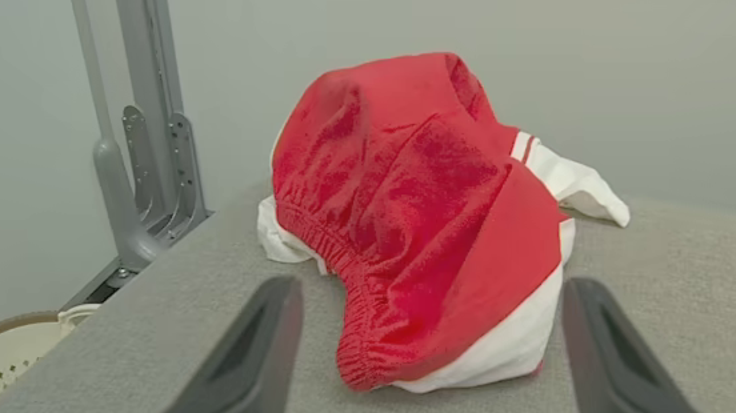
10 cm — is the spot at (x=722, y=379) closer than that to the camera? Return JSON.

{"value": false}

Distance from camera to the spot at (x=290, y=229): does it exceed 93 cm? Return JSON.

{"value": false}

At what distance from the camera does the spot at (x=660, y=35) appear? Give it in centimeters. Return JSON.

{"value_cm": 67.7}

does the spot at (x=394, y=112) exceed 10 cm in distance from the camera
Return JSON.

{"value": true}

The spot at (x=494, y=75) and the spot at (x=451, y=147): which of them is farther from the lens? Return JSON.

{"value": "spot at (x=494, y=75)"}

If I'm looking through this camera, how far away is the spot at (x=723, y=280)? Give it in centimeters. Return JSON.

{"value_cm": 36.7}

Roughly how far is the spot at (x=660, y=35) from the spot at (x=290, y=229) in the actual scene? Give it in centimeters. Return JSON.

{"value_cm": 49.8}

Measure the spot at (x=494, y=75) to the spot at (x=722, y=379), straight line. Give it in centimeters. Return JSON.

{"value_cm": 51.6}

